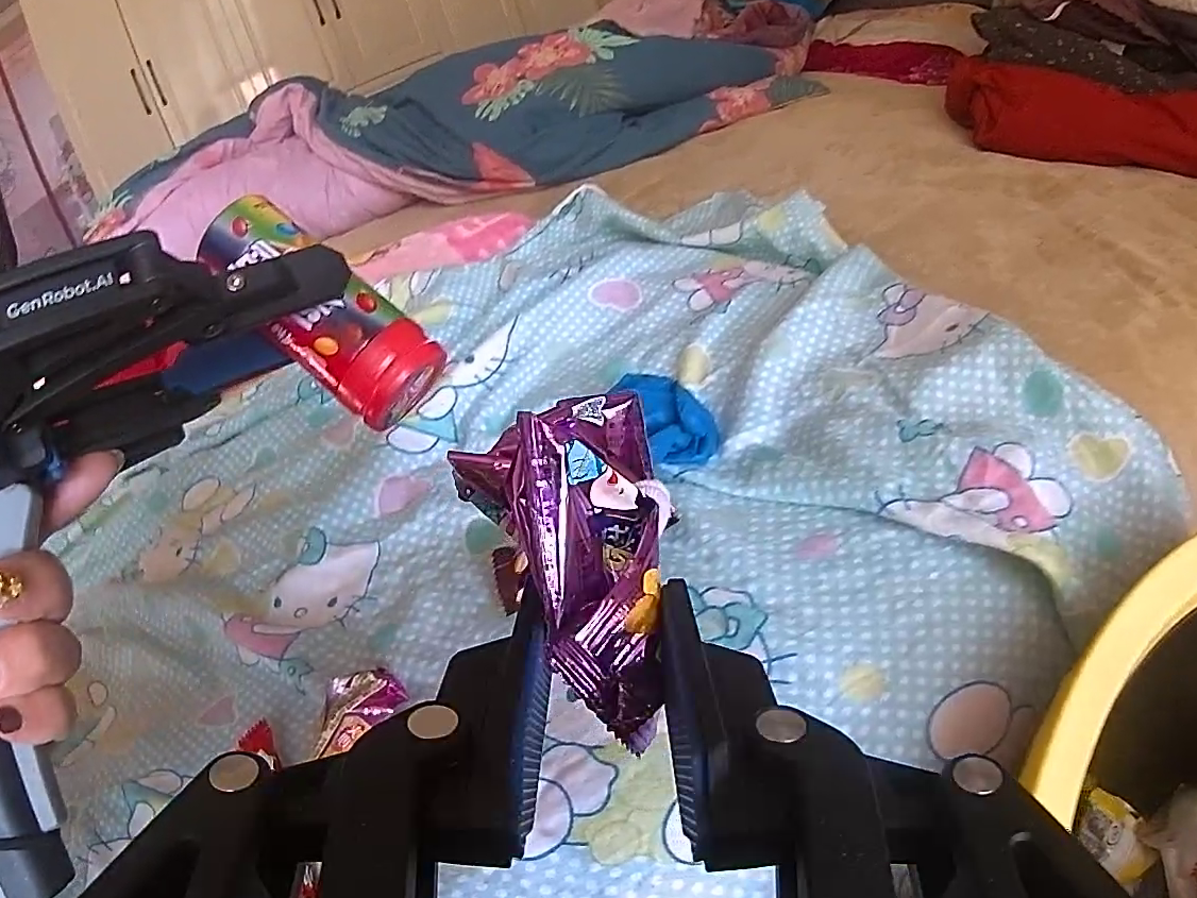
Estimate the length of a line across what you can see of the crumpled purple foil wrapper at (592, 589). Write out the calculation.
True size ≈ 6.5 cm
Endpoints: (538, 412), (640, 743)
Size in pixels = √((640 − 538)² + (743 − 412)²) = 346 px
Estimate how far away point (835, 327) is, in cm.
35.4
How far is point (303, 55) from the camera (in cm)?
211.8
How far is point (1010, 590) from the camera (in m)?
0.210
